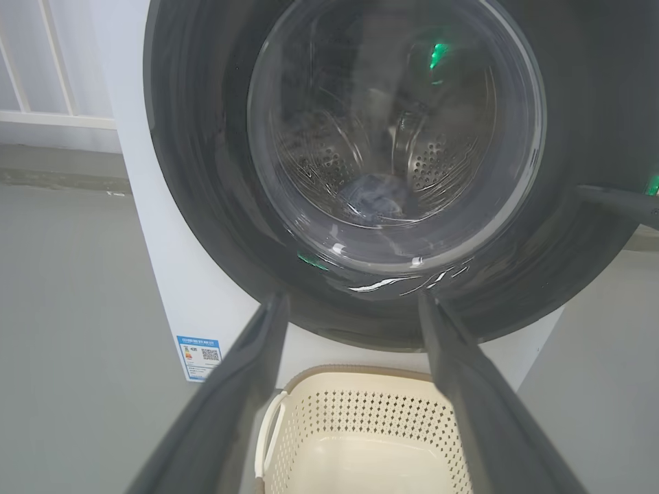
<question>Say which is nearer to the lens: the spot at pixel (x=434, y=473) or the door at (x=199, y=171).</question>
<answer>The door at (x=199, y=171).</answer>
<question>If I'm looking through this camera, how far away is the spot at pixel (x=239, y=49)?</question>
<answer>30.9 cm.</answer>
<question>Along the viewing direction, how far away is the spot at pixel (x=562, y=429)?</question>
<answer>53.3 cm.</answer>
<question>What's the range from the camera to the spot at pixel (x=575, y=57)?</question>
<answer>26.2 cm.</answer>
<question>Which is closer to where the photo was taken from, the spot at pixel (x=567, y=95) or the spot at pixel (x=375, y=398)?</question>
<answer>The spot at pixel (x=567, y=95).</answer>
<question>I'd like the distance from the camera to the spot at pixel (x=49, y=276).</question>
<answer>81.8 cm.</answer>
